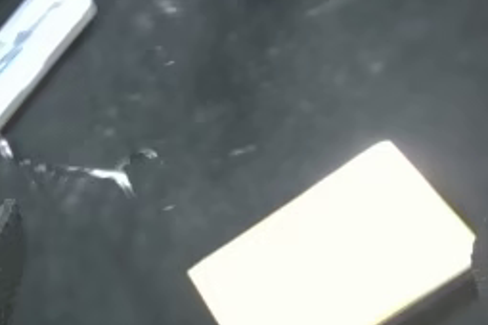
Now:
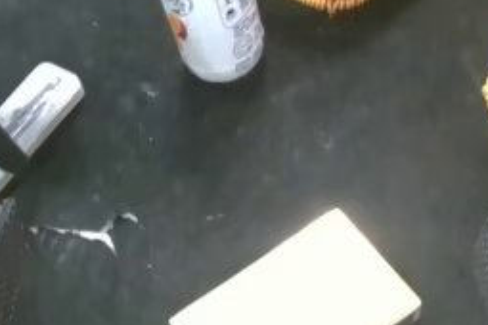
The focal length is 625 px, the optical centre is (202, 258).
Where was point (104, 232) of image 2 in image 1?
[118, 170]
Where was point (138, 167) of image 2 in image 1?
[156, 95]
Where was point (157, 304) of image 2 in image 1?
[177, 252]
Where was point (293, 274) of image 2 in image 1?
[334, 218]
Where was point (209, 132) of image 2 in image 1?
[236, 53]
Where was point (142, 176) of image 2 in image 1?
[160, 106]
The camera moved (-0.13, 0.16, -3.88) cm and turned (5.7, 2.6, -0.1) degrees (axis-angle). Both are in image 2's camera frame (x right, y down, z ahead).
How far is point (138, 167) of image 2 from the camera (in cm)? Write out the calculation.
In image 1: (156, 95)
Lens distortion: small
Without the rotation = (156, 95) rotated by (-5.7, -2.6, 0.1) degrees = (129, 159)
Shift in x = 129 − 138 = -9 px, too small to triangulate
Estimated depth ≈ 36.1 cm
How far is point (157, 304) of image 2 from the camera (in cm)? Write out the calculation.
In image 1: (177, 252)
Lens distortion: small
Without the rotation = (177, 252) rotated by (-5.7, -2.6, 0.1) degrees = (148, 314)
Shift in y = 314 − 304 = 10 px
Pixels from centre = 314 − 258 = 56 px
Depth = (focal length × move down − pixels from centre × move ahead) ÷ shift = (625 × 0.16 − 56 × (-3.88)) ÷ 10 = (100 − (-217.28)) ÷ 10 = 317.28 ÷ 10 = 31.7 cm
